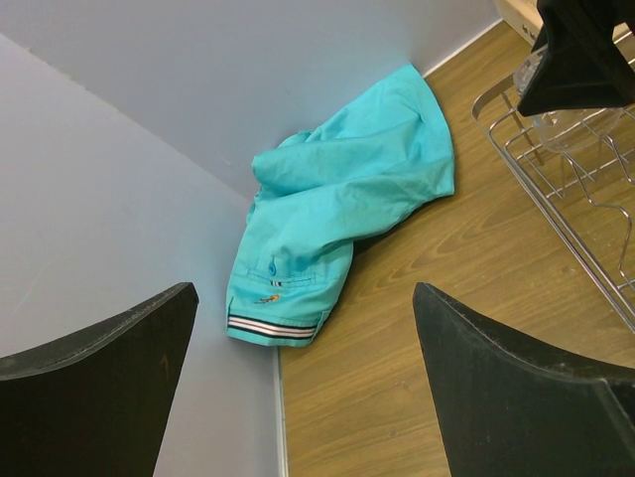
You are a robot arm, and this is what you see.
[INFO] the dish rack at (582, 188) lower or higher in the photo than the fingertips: higher
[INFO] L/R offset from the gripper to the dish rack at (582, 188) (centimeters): right by 26.8
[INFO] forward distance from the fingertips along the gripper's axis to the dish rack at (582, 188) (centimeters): 20.5
